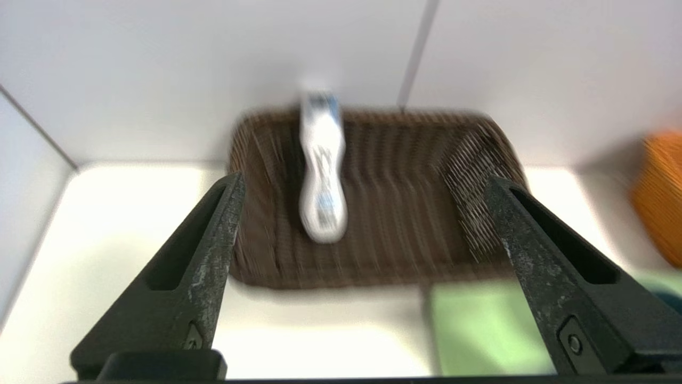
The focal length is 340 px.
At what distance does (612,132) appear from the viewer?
0.455m

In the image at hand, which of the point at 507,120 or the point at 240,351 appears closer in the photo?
the point at 240,351

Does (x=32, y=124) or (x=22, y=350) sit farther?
(x=32, y=124)

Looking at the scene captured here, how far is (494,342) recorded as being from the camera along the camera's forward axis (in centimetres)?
36.3

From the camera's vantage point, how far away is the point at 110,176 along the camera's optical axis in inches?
17.29

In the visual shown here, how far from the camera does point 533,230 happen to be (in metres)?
0.098

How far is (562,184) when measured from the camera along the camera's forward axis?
0.494 m

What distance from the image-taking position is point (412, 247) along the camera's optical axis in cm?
41.2

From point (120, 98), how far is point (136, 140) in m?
0.065

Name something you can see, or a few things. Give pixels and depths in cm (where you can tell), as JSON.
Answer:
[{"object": "dark brown basket", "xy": [405, 224], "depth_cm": 42.9}, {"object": "small clear whitish bottle", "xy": [321, 170]}]

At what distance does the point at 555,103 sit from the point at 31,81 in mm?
572

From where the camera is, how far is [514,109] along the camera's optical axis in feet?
1.351

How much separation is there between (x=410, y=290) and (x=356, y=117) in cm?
20.3

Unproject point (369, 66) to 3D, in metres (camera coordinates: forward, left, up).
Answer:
(0.351, -0.030, 0.130)

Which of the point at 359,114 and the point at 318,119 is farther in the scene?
the point at 359,114

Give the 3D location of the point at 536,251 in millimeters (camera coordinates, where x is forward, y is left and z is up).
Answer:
(97, -56, -16)

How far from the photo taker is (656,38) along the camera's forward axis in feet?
1.116

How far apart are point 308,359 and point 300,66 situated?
0.963 ft
